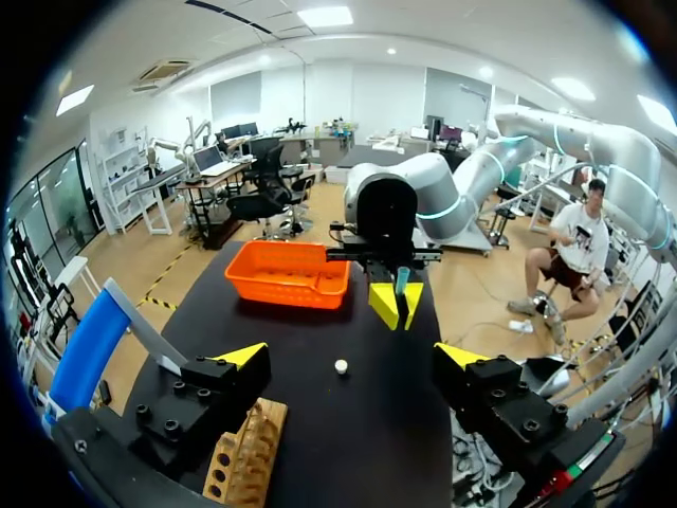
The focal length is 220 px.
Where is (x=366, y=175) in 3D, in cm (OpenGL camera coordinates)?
(2.9, 15.4, -36.3)

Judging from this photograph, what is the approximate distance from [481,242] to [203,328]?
7.849 ft

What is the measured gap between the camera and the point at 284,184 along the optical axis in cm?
181.6

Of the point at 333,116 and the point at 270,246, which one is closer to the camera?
the point at 270,246

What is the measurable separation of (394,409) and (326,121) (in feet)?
16.771

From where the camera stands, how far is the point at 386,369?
40.6 centimetres

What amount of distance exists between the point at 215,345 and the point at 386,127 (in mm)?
4973

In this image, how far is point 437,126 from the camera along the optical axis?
12.675 ft

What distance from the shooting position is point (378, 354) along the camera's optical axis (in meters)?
0.436

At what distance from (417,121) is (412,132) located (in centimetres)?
36.1

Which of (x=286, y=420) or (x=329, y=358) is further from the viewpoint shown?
(x=329, y=358)

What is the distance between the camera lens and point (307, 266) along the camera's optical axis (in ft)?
1.976

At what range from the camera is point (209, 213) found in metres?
2.124

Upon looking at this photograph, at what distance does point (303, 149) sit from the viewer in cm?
346.9

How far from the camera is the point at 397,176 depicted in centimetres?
23.0

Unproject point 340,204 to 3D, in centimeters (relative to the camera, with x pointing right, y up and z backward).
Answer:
(-12.4, 76.7, -279.3)

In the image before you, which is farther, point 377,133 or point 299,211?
point 377,133

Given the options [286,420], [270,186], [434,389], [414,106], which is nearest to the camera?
[286,420]

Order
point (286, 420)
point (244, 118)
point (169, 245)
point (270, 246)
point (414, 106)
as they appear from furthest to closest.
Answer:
1. point (244, 118)
2. point (414, 106)
3. point (169, 245)
4. point (270, 246)
5. point (286, 420)

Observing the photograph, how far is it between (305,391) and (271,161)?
1.771m

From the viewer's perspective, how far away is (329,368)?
406 mm

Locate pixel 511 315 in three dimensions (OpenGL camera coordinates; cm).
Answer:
(129.2, -40.7, -142.9)

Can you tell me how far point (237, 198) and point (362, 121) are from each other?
382.5 cm
